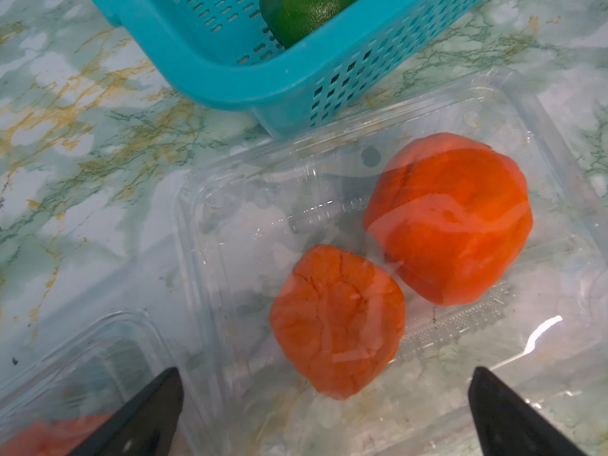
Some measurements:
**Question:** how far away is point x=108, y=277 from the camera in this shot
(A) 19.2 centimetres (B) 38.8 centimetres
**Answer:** (A) 19.2 centimetres

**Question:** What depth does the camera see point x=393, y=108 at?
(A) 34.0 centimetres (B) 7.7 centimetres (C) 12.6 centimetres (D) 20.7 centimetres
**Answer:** (D) 20.7 centimetres

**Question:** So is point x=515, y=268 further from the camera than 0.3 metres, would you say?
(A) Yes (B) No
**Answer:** (B) No

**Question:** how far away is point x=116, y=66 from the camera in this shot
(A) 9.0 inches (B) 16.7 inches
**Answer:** (A) 9.0 inches

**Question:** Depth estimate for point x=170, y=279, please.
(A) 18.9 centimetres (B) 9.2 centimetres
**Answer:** (A) 18.9 centimetres

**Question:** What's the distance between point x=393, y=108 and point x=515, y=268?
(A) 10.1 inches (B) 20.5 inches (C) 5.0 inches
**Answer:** (C) 5.0 inches

